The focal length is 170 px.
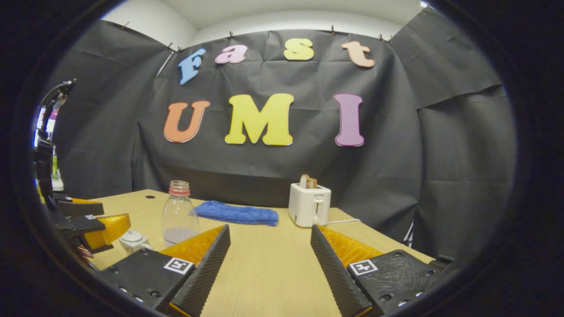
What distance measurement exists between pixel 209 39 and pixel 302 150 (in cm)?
160.2

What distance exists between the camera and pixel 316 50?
89.2 centimetres

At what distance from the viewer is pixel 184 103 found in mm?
935

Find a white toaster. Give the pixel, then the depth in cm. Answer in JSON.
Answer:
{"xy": [310, 204], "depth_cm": 56.7}

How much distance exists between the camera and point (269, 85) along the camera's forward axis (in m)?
0.880

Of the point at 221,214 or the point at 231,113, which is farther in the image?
the point at 231,113

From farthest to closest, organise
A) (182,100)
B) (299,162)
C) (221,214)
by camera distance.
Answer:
(182,100), (299,162), (221,214)

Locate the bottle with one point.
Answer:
(179, 213)

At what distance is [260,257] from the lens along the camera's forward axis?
0.347 m

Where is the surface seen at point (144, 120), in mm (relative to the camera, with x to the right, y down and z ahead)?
(-1131, -356, 945)

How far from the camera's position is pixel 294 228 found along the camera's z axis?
22.50 inches

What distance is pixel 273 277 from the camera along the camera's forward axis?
0.265 metres

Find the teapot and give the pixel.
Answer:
(133, 240)

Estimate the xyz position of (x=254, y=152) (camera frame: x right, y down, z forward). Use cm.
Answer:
(-14.1, -3.4, 82.2)

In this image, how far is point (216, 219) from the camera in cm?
57.3

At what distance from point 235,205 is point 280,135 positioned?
47.0 cm

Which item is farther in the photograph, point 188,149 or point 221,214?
point 188,149

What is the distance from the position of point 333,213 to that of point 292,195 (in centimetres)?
25.2

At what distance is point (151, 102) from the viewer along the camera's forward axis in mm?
985

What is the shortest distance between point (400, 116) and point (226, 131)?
1.024 m
